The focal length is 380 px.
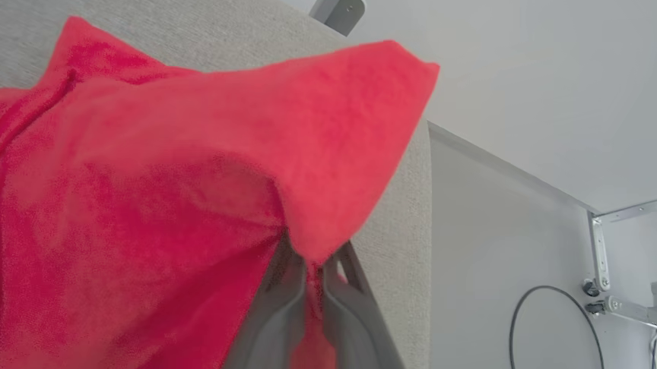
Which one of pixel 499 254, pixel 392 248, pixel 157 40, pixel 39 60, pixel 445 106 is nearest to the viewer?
pixel 39 60

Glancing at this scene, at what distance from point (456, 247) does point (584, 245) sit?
470 millimetres

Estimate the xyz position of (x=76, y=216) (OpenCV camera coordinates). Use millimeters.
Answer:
(-106, 14, 152)

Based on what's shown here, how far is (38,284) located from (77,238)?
31mm

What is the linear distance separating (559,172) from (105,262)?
3.419 ft

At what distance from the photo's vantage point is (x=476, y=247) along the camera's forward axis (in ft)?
2.908

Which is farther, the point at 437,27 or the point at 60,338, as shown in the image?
the point at 437,27

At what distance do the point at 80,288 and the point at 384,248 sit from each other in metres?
0.226

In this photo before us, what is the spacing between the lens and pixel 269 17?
0.326 m

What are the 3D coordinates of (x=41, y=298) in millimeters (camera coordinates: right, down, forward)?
(-125, 50, 157)

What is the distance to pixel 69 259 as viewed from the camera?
6.08 inches

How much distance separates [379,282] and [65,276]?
0.218 m

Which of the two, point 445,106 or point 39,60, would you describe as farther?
point 445,106

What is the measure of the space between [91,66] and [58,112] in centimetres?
3.9

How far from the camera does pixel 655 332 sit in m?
1.002

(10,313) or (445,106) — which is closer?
(10,313)

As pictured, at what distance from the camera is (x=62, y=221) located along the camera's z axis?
0.513ft

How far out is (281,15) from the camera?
336 mm

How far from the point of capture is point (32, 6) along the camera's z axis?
21.8 cm

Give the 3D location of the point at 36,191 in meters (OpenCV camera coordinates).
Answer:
(-0.136, 0.004, 0.167)

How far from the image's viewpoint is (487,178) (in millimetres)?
978

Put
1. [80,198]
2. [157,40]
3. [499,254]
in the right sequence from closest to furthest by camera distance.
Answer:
[80,198]
[157,40]
[499,254]

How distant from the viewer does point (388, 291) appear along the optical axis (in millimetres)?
307
